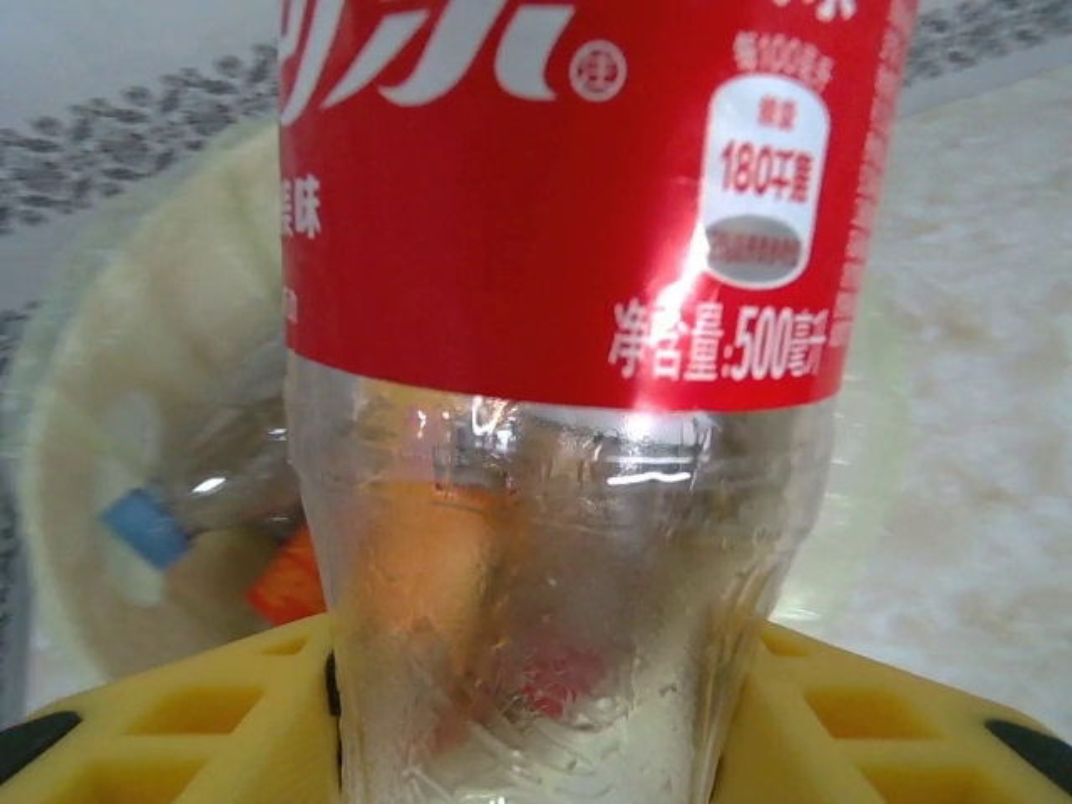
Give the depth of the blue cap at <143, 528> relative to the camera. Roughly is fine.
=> 0.24 m
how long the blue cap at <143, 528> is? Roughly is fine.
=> 0.03 m
